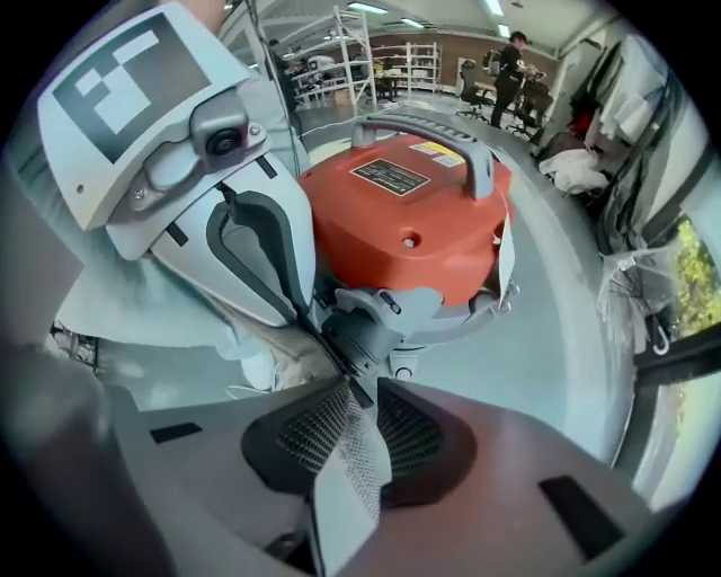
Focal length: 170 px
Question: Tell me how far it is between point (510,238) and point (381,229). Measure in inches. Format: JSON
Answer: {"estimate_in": 4.8}

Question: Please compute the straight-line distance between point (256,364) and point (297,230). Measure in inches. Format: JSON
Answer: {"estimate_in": 19.0}

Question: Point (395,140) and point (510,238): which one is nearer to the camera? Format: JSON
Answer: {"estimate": "point (510,238)"}

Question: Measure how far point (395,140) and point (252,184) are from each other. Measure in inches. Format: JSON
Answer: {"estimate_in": 6.8}

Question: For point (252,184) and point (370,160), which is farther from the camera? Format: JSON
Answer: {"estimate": "point (370,160)"}

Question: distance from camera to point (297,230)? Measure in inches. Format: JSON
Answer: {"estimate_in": 4.3}

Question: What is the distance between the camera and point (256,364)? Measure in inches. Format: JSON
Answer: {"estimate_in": 17.0}

